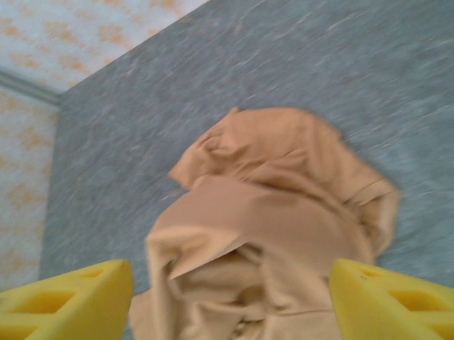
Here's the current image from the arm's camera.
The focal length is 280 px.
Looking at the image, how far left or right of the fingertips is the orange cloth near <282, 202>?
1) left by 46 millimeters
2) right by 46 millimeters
2
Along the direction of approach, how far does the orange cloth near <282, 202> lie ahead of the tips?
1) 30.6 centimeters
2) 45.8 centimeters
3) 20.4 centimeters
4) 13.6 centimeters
4
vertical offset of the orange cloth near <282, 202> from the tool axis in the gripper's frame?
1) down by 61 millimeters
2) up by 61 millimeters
1
